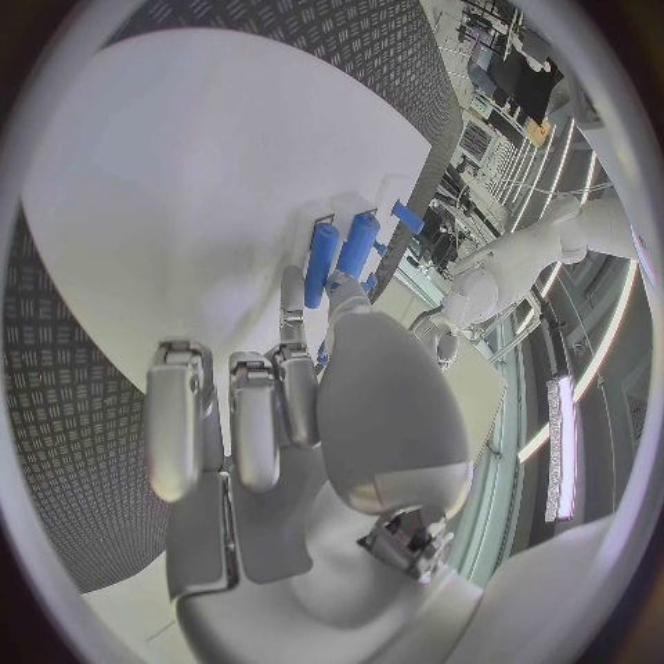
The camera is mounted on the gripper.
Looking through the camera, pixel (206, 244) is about 0.066 m away.
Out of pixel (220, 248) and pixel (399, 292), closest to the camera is pixel (220, 248).
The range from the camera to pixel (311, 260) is 0.112 m.
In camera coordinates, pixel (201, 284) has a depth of 0.075 m.
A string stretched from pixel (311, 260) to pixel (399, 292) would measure 1.141 m.
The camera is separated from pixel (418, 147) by 0.179 m.
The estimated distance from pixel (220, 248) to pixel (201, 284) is 0.016 m.
